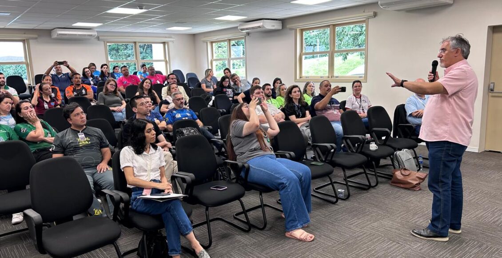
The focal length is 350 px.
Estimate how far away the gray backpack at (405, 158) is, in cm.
428.9
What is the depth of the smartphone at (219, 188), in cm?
285.4
